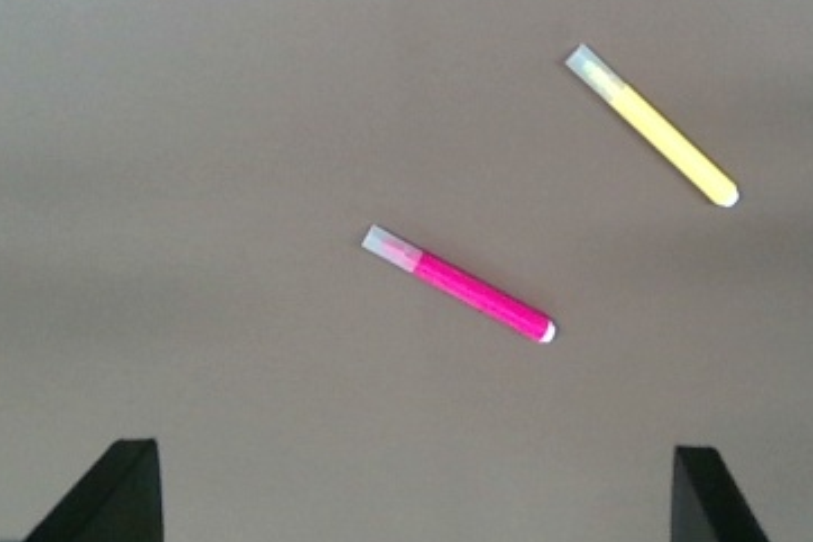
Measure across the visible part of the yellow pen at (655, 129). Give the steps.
True span ≈ 13.7 cm
Endpoints: (573, 52), (736, 204)
Apparent span = √((736 − 573)² + (204 − 52)²) = 223 px
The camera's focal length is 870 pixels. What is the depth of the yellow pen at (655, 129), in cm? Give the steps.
Distance = focal length × true span / apparent span = 870 × 13.7 / 223 = 53.4 cm
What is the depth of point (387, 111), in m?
0.52
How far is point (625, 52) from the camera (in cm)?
51.1
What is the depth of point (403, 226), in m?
0.54
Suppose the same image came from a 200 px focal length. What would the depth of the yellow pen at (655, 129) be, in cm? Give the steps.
Distance = focal length × true span / apparent span = 200 × 13.7 / 223 = 12.3 cm
